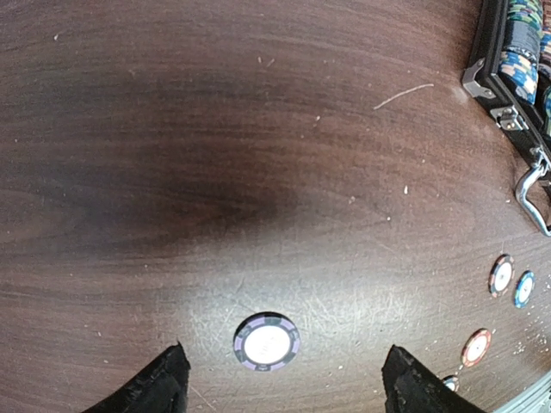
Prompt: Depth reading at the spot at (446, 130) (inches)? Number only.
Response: 6.8

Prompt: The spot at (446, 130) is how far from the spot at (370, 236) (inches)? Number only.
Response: 3.7

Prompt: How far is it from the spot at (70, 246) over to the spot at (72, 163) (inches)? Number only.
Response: 1.8

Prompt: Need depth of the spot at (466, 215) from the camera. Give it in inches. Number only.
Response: 7.3

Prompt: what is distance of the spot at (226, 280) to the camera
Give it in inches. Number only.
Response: 5.9

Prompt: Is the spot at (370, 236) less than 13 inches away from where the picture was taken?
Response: Yes

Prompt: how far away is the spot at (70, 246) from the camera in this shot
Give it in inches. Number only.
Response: 5.0

